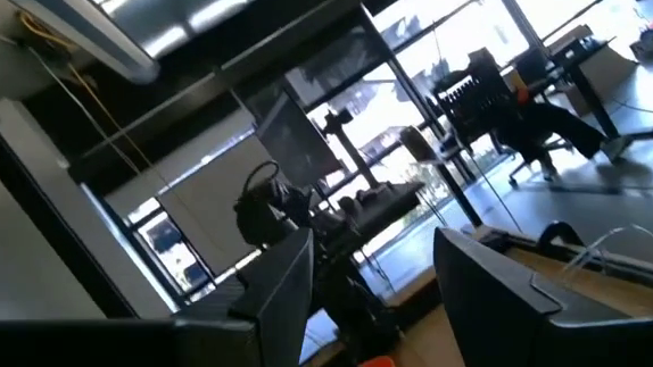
[INFO] direct distance the surface at (29,63)–the surface at (159,81): 0.9 metres
[INFO] estimated 3D distance, the surface at (76,134) to the surface at (82,183): 0.4 metres
[INFO] nearer the camera, the surface at (76,134) or the surface at (618,143): the surface at (618,143)
[INFO] the surface at (159,81) depth value: 3.4 metres
[INFO] the surface at (51,268) vs the surface at (339,72) farther: the surface at (339,72)
[INFO] the surface at (29,63) depth: 3.0 metres
